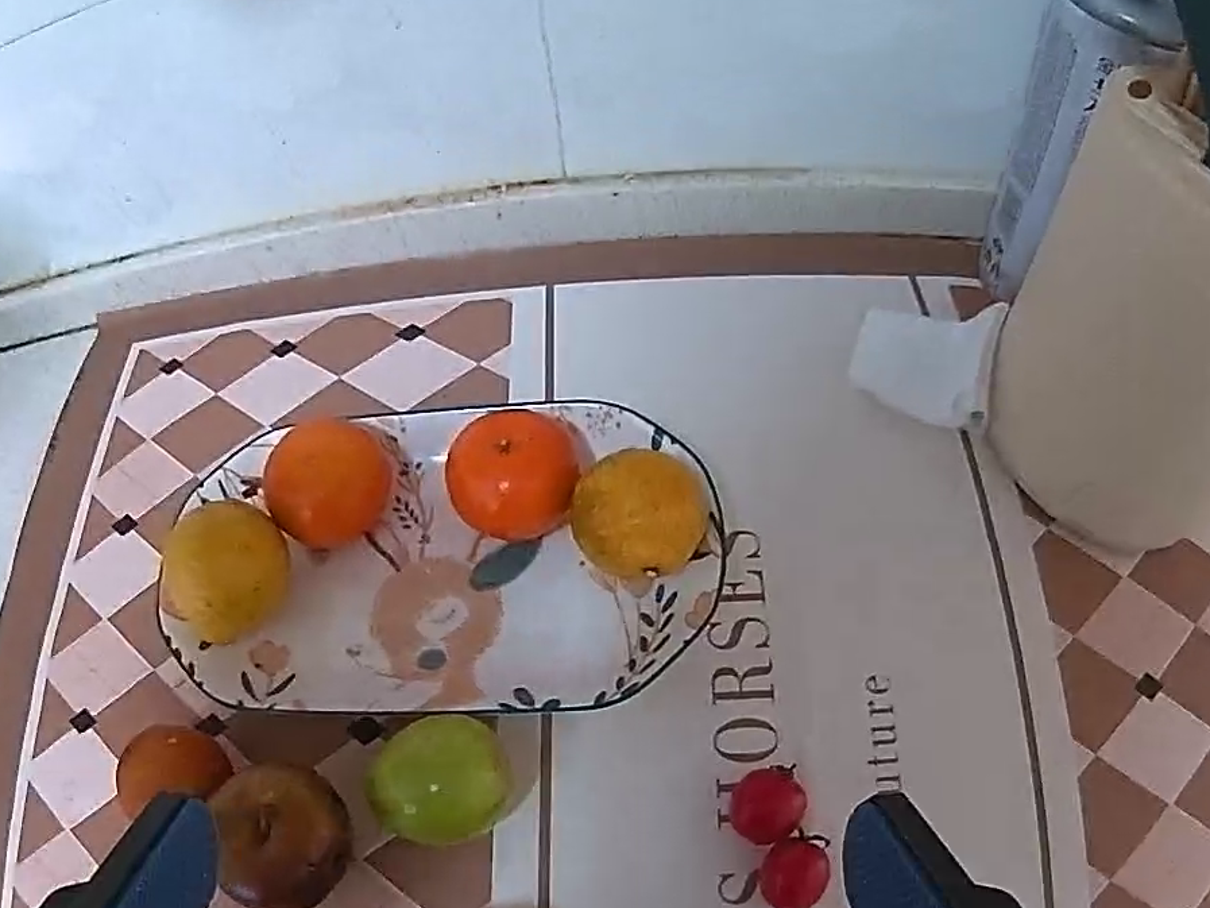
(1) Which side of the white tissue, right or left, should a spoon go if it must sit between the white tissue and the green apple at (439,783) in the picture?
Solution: left
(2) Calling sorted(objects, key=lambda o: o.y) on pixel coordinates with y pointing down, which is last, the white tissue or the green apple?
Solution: the green apple
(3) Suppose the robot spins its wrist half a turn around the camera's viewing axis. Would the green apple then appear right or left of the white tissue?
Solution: right
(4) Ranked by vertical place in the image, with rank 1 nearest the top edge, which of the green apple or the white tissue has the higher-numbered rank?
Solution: the green apple
